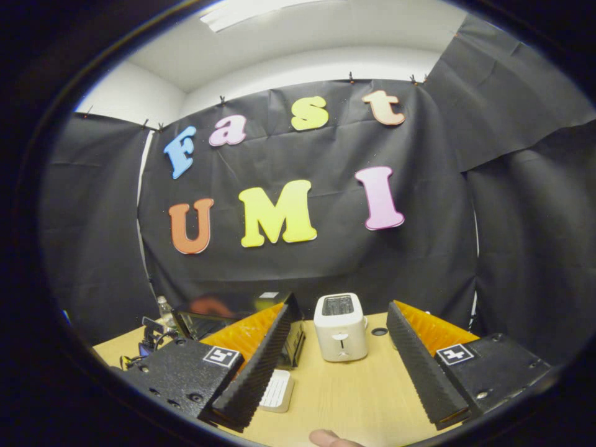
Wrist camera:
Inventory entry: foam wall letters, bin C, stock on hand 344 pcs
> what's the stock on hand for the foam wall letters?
344 pcs
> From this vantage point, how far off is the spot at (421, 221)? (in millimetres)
~725 millimetres
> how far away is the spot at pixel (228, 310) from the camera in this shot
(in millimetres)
~468 millimetres
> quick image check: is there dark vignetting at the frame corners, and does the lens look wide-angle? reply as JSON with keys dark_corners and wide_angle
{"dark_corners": true, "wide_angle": true}
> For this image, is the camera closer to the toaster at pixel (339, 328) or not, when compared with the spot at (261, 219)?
Yes
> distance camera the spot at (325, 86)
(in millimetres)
~870 millimetres
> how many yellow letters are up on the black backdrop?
There are two yellow letters on the backdrop.
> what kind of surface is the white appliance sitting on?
It's sitting on a light wood-look tabletop.
